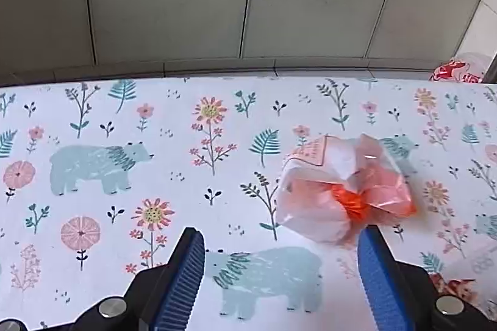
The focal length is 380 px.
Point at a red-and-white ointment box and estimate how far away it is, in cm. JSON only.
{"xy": [494, 278], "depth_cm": 17.1}
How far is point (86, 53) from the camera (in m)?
0.855
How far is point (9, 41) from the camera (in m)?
0.743
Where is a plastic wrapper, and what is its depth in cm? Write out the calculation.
Location: (339, 188)
Opposite edges: (277, 207), (397, 167)
Span in pixels = √((397 - 277)² + (207 - 167)²) = 126 px
Real span ≈ 6.8 cm
Depth = focal length × real span / span in pixels = 380 × 6.8 / 126 = 20.5 cm
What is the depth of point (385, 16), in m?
1.037
